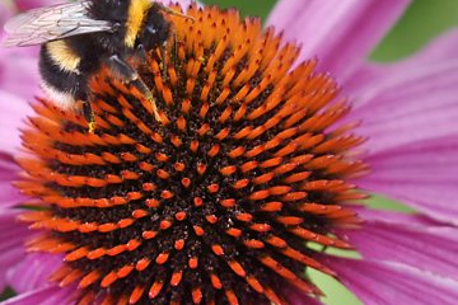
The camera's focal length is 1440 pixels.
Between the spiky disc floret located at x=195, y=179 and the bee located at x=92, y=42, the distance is 17 mm.
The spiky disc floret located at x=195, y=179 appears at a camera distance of 138 mm.
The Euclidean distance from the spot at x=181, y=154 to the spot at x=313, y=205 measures 14 mm.
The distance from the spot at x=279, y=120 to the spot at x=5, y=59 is 44 mm.
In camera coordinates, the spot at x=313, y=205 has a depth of 139 mm.
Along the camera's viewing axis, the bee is 140 mm out.
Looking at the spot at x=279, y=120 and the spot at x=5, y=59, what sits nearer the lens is the spot at x=279, y=120.
